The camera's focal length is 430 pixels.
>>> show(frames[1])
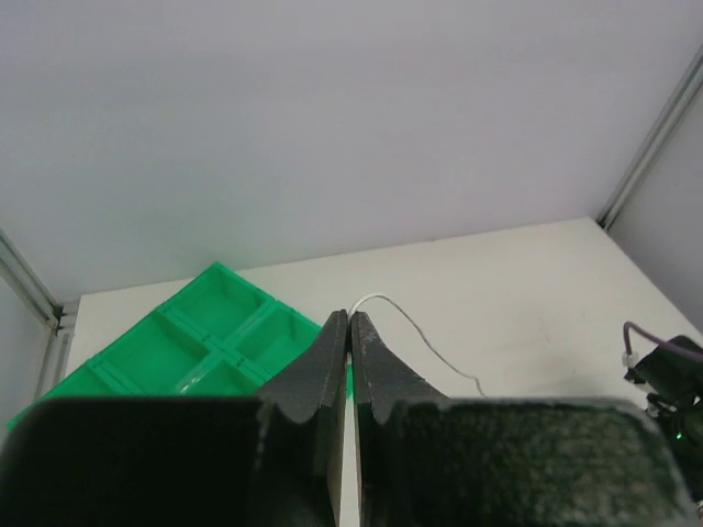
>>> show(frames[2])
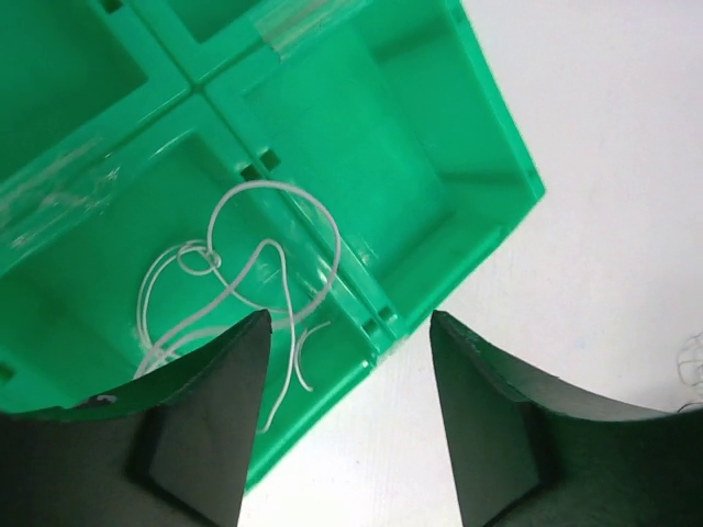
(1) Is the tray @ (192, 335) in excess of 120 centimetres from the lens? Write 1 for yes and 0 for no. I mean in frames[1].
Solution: 0
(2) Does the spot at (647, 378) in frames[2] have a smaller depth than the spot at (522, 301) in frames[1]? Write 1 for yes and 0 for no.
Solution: 1
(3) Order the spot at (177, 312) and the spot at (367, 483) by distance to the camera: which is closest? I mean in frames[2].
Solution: The spot at (177, 312)
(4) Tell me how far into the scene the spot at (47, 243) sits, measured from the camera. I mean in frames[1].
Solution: 69.4 centimetres
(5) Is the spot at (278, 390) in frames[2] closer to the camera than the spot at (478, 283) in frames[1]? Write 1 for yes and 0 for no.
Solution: 1
